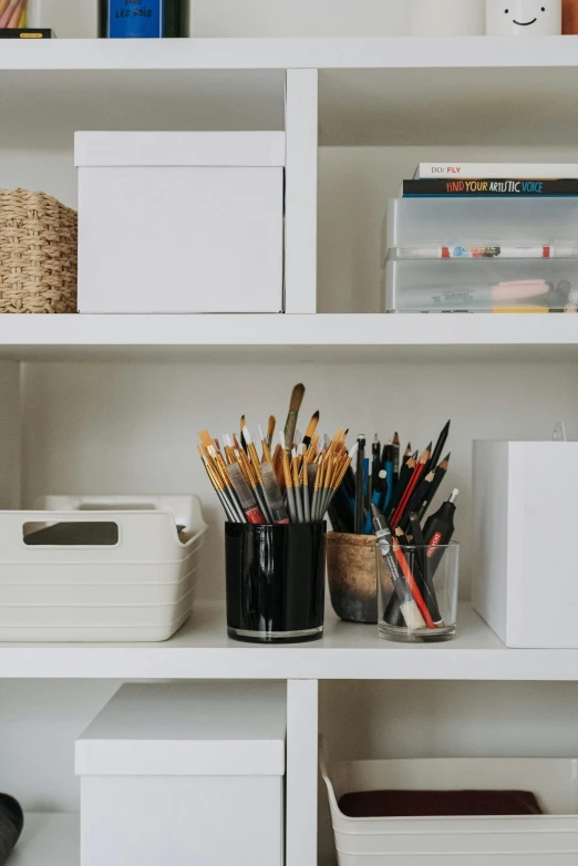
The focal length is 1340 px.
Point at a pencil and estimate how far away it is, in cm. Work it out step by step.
Position in the image: (360, 485)
Opposite edges: (359, 534), (362, 433)
Apparent size = √((362 - 359)² + (534 - 433)²) = 101 px
Real size ≈ 9.6 cm
Distance = focal length × real size / apparent size = 1340 × 9.6 / 101 = 127.4 cm
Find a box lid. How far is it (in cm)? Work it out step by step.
Position in the image: (188, 731)
Opposite edges: (78, 740), (286, 722)
Apparent size = √((286 - 78)² + (740 - 722)²) = 209 px
Real size ≈ 18.4 cm
Distance = focal length × real size / apparent size = 1340 × 18.4 / 209 = 118.0 cm
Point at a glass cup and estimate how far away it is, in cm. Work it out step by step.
Position in the image: (417, 593)
Opposite edges: (413, 642), (422, 547)
Apparent size = √((422 - 413)² + (642 - 547)²) = 95 px
Real size ≈ 8.6 cm
Distance = focal length × real size / apparent size = 1340 × 8.6 / 95 = 121.3 cm
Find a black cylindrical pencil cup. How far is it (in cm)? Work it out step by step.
Position in the image: (275, 581)
Opposite edges: (275, 642), (276, 526)
Apparent size = √((276 - 275)² + (642 - 526)²) = 116 px
Real size ≈ 10.3 cm
Distance = focal length × real size / apparent size = 1340 × 10.3 / 116 = 119.0 cm
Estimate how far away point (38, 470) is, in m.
1.44
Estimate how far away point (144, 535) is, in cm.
118.9
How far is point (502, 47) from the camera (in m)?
1.19
